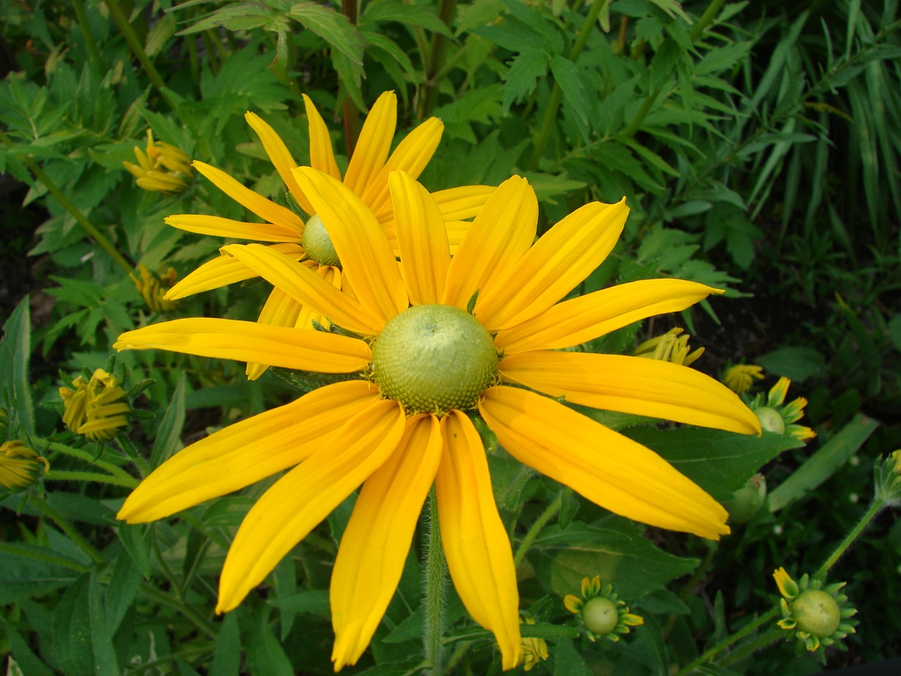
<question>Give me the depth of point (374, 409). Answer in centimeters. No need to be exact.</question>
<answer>18 centimeters</answer>
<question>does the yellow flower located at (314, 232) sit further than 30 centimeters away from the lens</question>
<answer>No</answer>
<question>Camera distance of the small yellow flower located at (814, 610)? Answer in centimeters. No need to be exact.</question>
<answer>23 centimeters</answer>
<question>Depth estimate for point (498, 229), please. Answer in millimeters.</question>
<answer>191 millimeters</answer>
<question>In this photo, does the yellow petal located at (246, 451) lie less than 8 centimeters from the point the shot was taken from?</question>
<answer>No</answer>
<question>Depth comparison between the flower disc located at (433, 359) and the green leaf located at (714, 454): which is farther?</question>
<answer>The green leaf</answer>
